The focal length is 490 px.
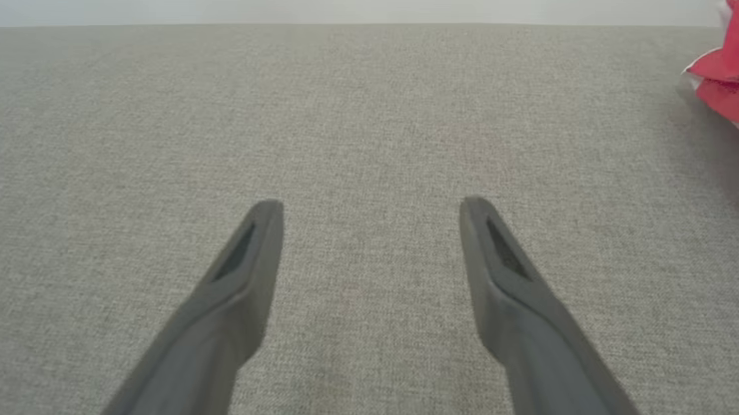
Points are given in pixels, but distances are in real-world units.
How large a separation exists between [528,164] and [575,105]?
6.9 centimetres

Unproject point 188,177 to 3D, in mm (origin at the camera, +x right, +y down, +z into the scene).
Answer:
(-89, -15, 242)

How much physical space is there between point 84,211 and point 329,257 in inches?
4.72

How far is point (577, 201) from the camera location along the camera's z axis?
0.705 feet

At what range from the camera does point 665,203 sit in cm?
21.1

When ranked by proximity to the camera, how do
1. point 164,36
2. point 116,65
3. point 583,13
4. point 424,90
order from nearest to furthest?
point 424,90, point 116,65, point 164,36, point 583,13

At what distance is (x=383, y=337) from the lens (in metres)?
0.173

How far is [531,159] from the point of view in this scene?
0.238 m

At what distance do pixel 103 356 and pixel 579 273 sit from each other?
178 mm

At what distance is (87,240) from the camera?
0.708 feet

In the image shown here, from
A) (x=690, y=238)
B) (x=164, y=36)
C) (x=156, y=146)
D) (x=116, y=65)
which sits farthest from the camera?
(x=164, y=36)

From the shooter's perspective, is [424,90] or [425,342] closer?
[425,342]

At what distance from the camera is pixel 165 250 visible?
0.685ft

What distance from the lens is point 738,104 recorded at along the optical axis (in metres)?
0.203

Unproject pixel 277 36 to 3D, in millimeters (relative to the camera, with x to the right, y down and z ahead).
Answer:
(-75, -140, 399)

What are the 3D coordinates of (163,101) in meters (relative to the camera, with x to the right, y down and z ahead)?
(-0.127, -0.066, 0.304)

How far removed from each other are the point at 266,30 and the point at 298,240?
272 millimetres

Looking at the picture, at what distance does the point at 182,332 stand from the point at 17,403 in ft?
0.443

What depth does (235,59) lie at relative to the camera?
35.6 cm

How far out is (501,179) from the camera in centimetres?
22.8

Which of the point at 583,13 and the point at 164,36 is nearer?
the point at 164,36

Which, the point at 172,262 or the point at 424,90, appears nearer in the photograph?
the point at 172,262

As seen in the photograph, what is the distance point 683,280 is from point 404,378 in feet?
0.371
